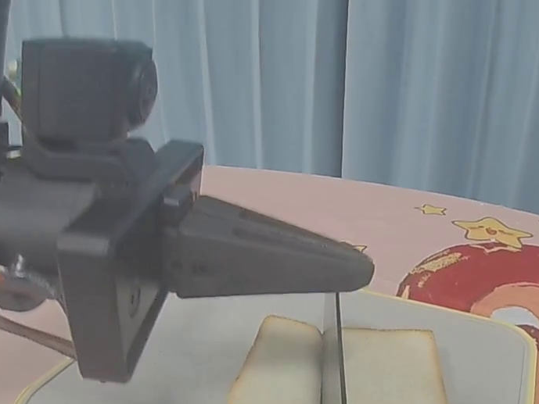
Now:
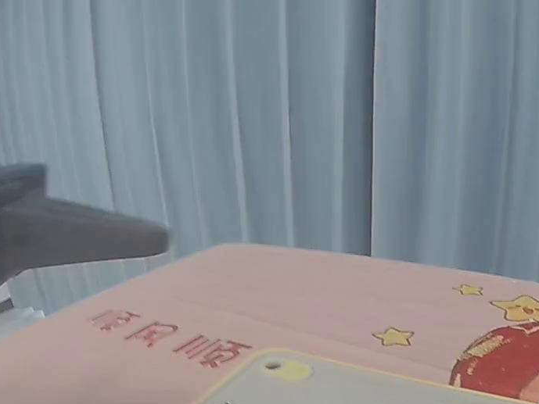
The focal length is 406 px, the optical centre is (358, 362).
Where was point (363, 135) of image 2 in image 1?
[335, 56]
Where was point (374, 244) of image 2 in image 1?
[344, 170]
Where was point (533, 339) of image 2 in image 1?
[492, 258]
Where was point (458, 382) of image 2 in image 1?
[406, 294]
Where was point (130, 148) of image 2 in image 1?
hidden
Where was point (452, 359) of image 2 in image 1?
[403, 272]
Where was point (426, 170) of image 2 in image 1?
[400, 94]
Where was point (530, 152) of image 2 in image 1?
[509, 79]
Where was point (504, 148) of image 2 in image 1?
[483, 74]
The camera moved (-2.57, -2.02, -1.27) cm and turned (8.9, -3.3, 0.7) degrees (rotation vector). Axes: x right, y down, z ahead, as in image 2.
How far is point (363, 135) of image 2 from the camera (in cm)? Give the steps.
Match in image 1: (335, 56)
Lens distortion: too large to triangulate
Depth ≈ 94.8 cm
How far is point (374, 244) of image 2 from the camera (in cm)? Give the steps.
Match in image 1: (344, 170)
Lens distortion: too large to triangulate
Depth ≈ 104.0 cm
